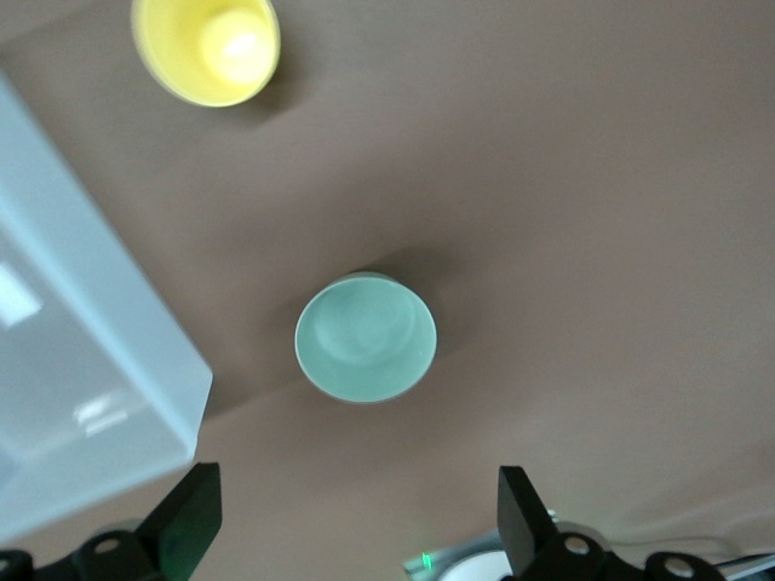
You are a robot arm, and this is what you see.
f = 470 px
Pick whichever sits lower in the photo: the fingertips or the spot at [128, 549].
The spot at [128, 549].
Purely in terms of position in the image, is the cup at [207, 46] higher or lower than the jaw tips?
Higher.
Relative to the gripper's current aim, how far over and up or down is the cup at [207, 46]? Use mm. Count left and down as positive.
121, -224
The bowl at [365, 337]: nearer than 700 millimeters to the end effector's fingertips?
Yep.
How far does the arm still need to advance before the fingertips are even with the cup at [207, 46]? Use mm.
188
